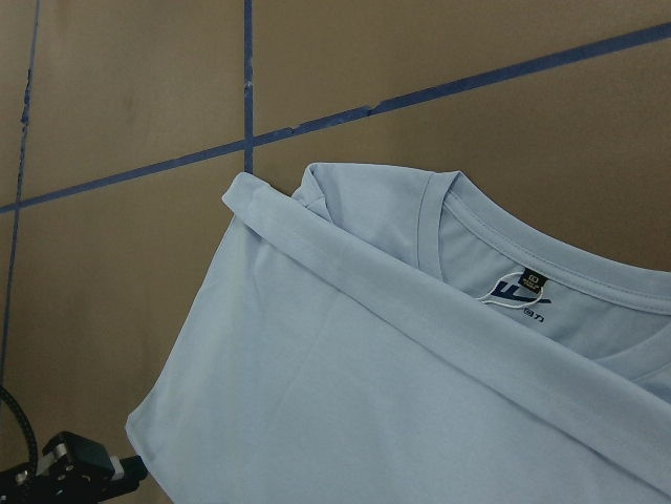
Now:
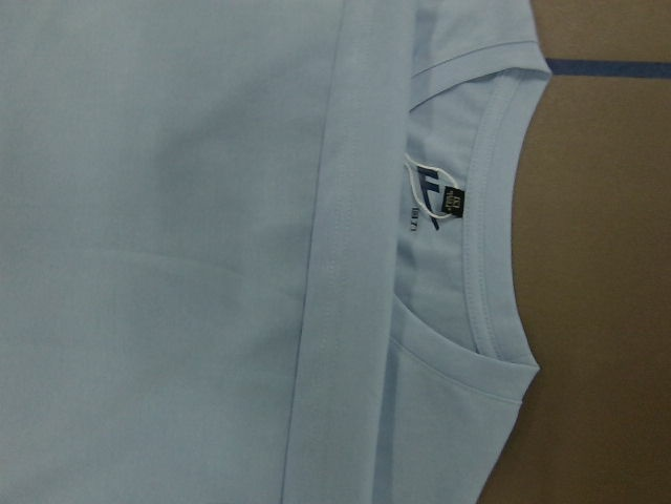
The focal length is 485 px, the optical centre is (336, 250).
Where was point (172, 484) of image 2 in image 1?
[266, 412]
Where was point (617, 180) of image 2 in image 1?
[522, 159]
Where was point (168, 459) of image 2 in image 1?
[262, 397]
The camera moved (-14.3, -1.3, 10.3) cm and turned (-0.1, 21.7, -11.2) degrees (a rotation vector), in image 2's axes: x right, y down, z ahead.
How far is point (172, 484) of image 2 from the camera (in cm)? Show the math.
In image 1: (266, 412)
Lens distortion: small
With the camera's turn undone = (266, 412) rotated by (0.1, -21.7, 11.2) degrees = (21, 397)
Disparity in x = 21 - 172 = -151 px
Pixels from centre = 21 - 336 = -315 px
Depth = (focal length * move right - pixels from centre * move ahead) / disparity = (485 * (-14.3) - (-315) * 10.3) / (-151) = (-6935.5 - (-3244.5)) / (-151) = -3691 / (-151) = 24.4 cm
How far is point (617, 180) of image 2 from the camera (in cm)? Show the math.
In image 1: (522, 159)
Lens distortion: small
With the camera's turn undone = (522, 159) rotated by (0.1, -21.7, 11.2) degrees = (344, 183)
Disparity in x = 344 - 617 = -273 px
Pixels from centre = 344 - 336 = 8 px
Depth = (focal length * move right - pixels from centre * move ahead) / disparity = (485 * (-14.3) - 8 * 10.3) / (-273) = (-6935.5 - 82.4) / (-273) = -7017.9 / (-273) = 25.7 cm
